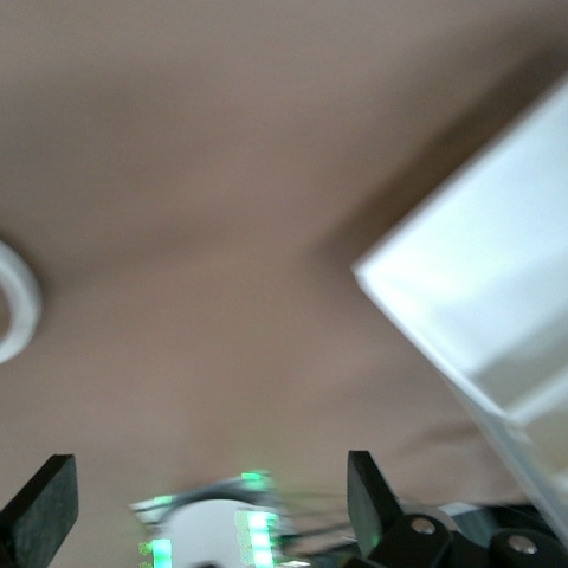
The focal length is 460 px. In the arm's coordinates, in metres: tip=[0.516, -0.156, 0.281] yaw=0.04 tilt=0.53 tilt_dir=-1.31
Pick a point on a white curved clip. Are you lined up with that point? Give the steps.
White curved clip: at (24, 296)
Spot straight below the gripper: (187, 177)
Offset right in the image ~ -0.161 m
Offset up in the image ~ -0.097 m
Image right, in the arm's axes = (cos(yaw), sin(yaw)) = (cos(0.04), sin(0.04)) = (0.999, 0.040)
Image up, in the arm's axes = (-sin(yaw), cos(yaw)) = (-0.040, 0.999)
Move = offset right * image right + offset up * image up = -0.161 * (0.999, 0.040) + (-0.097) * (-0.040, 0.999) = (-0.157, -0.103) m
Goal = tip + move = (0.516, -0.156) + (-0.157, -0.103) = (0.359, -0.259) m
Length of the move = sqrt((-0.157)**2 + (-0.103)**2) = 0.188 m
Lined up (within 0.02 m)? 0.188 >= 0.02, so no
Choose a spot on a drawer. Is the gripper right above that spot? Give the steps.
Drawer: at (524, 296)
Spot straight below the gripper: (187, 177)
Offset right in the image ~ 0.334 m
Offset up in the image ~ -0.134 m
Image right, in the arm's axes = (cos(yaw), sin(yaw)) = (cos(0.04), sin(0.04)) = (0.999, 0.040)
Image up, in the arm's axes = (-sin(yaw), cos(yaw)) = (-0.040, 0.999)
Move = offset right * image right + offset up * image up = 0.334 * (0.999, 0.040) + (-0.134) * (-0.040, 0.999) = (0.339, -0.121) m
Goal = tip + move = (0.516, -0.156) + (0.339, -0.121) = (0.855, -0.277) m
Length of the move = sqrt(0.339**2 + (-0.121)**2) = 0.360 m
Lined up (within 0.02 m)? 0.360 >= 0.02, so no
